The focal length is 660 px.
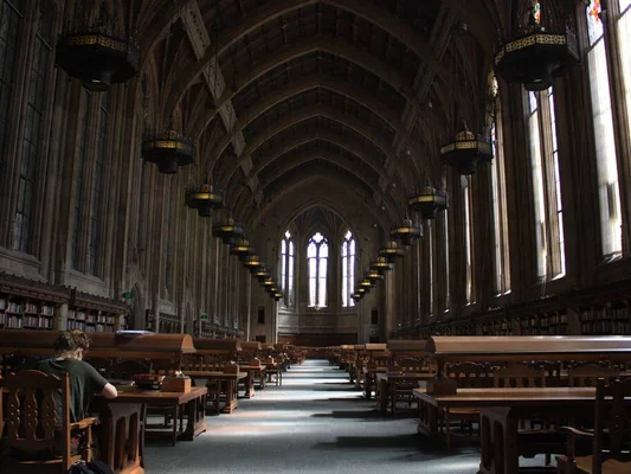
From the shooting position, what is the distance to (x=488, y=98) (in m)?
20.5

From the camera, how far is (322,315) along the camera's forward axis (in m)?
47.9

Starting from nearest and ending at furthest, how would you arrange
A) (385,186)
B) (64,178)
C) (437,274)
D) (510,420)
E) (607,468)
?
(607,468) → (510,420) → (64,178) → (437,274) → (385,186)

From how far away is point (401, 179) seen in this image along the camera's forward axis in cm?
3388

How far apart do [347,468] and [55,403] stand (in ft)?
9.14

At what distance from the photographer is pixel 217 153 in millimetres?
29871

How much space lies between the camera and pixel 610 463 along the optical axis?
140 inches

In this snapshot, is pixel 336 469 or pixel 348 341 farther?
pixel 348 341

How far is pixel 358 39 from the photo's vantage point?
84.2ft

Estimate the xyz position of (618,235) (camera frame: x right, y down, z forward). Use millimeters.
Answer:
(5646, -33, 12351)

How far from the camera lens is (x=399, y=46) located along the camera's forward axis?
24.9m

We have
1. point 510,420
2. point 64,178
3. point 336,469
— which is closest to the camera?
point 510,420

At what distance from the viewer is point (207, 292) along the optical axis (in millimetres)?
33519

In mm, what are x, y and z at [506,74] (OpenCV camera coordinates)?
(2723, -2326, 9460)

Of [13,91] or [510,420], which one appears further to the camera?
[13,91]

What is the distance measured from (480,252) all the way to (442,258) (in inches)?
290

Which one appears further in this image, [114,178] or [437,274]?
[437,274]

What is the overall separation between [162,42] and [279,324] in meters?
28.0

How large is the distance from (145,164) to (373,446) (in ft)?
55.2

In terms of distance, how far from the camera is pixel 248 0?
71.7ft

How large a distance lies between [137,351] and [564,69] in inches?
272

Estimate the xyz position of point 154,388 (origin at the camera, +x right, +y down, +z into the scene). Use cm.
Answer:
(-127, 119, 519)

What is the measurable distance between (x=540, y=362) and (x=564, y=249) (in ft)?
25.4
